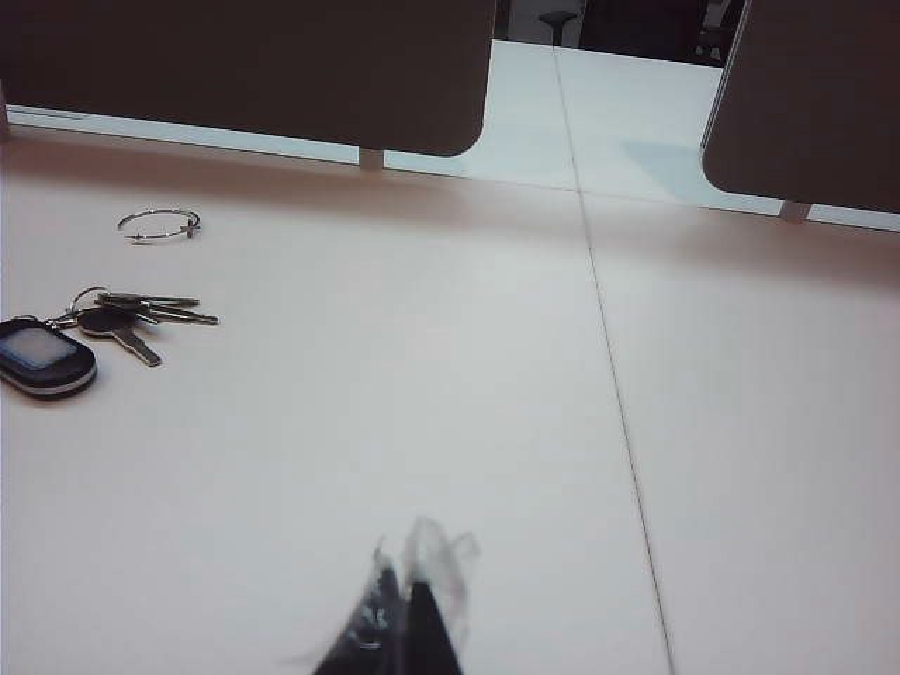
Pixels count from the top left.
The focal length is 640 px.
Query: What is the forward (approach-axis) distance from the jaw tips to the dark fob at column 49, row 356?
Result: 21.3 cm
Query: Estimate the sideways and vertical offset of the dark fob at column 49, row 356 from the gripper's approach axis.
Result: Left: 20.1 cm, down: 8.5 cm
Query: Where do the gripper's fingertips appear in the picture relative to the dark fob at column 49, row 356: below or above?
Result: Below
